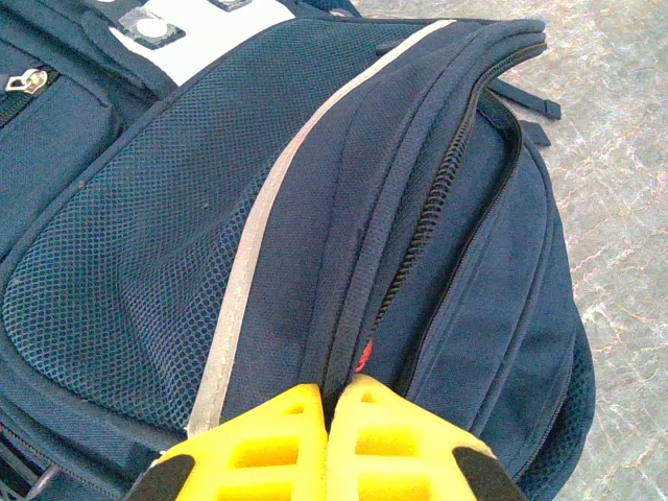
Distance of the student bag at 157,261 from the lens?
Maybe 13 cm.
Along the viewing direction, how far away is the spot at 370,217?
Approximately 9 cm.
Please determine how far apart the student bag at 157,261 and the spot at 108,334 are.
They're about 3 cm apart.
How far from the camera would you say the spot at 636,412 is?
Close to 29 cm.
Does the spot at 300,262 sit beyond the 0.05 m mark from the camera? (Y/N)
Y
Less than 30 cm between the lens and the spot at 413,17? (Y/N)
N
